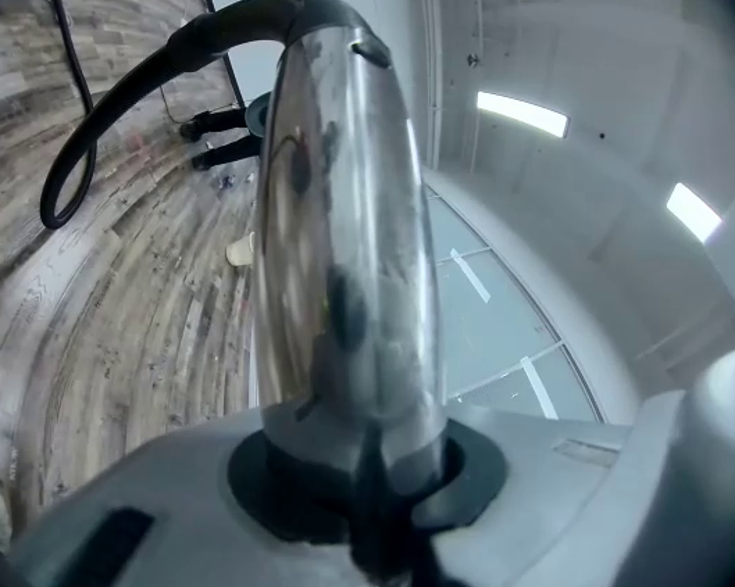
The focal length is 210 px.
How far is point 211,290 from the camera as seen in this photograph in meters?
1.18

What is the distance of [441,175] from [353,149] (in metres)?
3.62

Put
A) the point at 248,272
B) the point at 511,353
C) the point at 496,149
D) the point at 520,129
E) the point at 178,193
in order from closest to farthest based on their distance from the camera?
the point at 178,193 < the point at 511,353 < the point at 248,272 < the point at 520,129 < the point at 496,149

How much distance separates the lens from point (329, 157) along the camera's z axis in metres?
0.06

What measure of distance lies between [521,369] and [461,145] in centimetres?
352.4

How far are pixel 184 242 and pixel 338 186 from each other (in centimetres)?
142.4

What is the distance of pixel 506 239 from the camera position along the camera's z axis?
201.8 centimetres

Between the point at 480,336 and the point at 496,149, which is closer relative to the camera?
the point at 480,336

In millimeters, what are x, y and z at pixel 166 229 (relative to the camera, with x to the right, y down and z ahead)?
(-1071, -343, 819)

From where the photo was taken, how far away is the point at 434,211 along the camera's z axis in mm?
2422

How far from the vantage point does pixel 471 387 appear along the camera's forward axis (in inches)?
49.27

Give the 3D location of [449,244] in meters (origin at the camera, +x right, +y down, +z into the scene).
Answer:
(0.840, -0.496, 2.054)

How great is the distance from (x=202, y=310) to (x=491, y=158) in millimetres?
4069

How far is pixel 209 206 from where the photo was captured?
127.8 cm

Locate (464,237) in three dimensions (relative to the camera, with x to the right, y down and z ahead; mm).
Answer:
(1038, -589, 2100)

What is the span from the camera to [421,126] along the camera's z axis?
2924mm

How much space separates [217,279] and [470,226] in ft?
8.17

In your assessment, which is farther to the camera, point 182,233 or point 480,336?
point 480,336

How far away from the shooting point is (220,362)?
1.09 metres

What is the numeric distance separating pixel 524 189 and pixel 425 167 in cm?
160.4

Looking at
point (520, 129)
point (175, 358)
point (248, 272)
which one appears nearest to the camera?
point (175, 358)

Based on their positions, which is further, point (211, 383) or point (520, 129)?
point (520, 129)

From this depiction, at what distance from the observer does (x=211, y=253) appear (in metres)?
1.25
